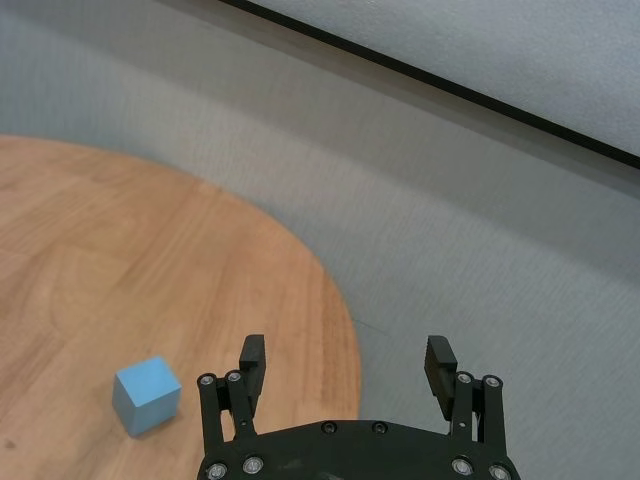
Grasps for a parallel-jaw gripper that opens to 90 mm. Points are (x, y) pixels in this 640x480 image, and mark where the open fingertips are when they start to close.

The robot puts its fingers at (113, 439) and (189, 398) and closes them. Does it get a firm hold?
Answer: Yes

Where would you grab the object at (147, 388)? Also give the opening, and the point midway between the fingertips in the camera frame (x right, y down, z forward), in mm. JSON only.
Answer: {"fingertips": [[109, 374], [193, 420]], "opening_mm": 66, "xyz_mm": [-114, 104, 263]}

